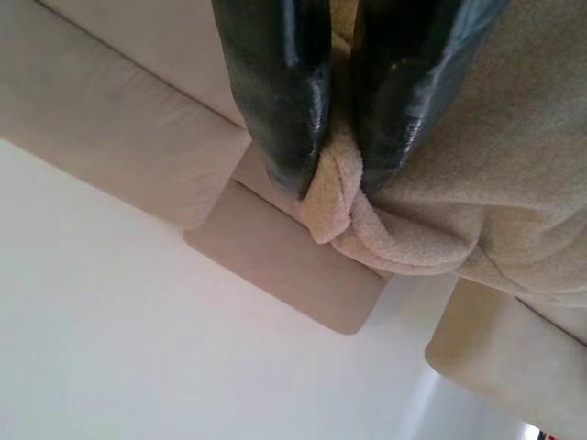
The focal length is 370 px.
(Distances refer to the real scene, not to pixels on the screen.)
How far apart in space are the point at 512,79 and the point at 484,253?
0.062 m

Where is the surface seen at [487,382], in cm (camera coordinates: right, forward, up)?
(46.8, 89.3, -40.5)

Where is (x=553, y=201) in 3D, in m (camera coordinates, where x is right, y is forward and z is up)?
(0.064, 0.091, 0.003)

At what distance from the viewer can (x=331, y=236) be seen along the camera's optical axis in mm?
84

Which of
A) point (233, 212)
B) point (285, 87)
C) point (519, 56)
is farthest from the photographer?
point (233, 212)

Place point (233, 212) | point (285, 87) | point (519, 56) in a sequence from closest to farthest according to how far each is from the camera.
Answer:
point (285, 87), point (519, 56), point (233, 212)

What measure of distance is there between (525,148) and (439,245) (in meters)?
0.031

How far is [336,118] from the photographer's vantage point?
0.070 meters

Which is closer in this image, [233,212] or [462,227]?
[462,227]

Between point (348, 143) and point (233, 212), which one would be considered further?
point (233, 212)

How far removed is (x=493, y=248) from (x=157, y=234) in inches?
35.01

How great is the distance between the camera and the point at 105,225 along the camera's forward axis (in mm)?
899

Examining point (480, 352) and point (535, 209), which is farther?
point (480, 352)

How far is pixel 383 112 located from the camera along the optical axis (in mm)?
62

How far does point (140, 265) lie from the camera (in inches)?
36.12

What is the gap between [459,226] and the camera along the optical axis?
10.3 cm

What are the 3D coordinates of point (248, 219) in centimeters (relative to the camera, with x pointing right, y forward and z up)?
(-10.7, 87.2, -1.0)

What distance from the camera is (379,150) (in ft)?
0.223

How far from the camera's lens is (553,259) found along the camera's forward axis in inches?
4.55

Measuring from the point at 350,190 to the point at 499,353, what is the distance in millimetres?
985

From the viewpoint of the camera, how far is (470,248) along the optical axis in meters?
0.108

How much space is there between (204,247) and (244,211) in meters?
0.124

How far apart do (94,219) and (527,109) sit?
0.970 metres
